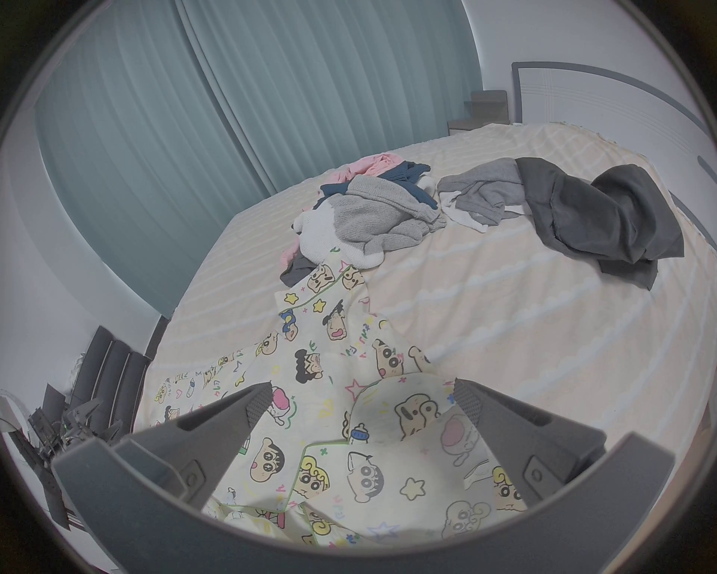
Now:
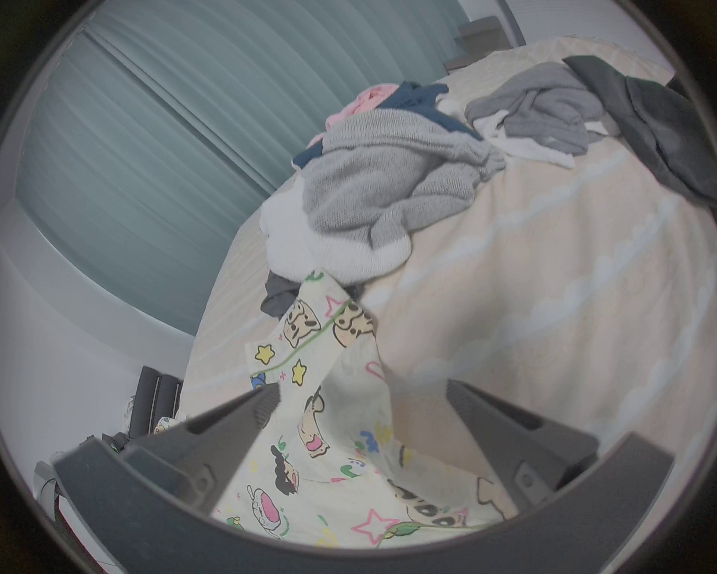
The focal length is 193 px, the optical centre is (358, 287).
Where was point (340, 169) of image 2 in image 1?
[356, 209]
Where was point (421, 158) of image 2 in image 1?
[399, 213]
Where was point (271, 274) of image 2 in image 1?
[300, 255]
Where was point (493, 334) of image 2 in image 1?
[414, 298]
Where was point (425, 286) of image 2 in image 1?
[387, 277]
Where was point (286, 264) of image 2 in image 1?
[314, 252]
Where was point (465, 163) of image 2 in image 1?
[422, 221]
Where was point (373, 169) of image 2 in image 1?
[373, 214]
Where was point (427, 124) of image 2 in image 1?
[408, 196]
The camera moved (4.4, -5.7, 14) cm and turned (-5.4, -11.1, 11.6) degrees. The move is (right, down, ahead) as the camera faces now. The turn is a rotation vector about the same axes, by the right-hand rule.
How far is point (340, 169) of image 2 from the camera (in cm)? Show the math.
In image 1: (356, 209)
Lens distortion: too large to triangulate
Depth ≈ 15.9 cm
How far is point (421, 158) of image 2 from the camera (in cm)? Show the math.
In image 1: (399, 213)
Lens distortion: too large to triangulate
Depth ≈ 16.1 cm
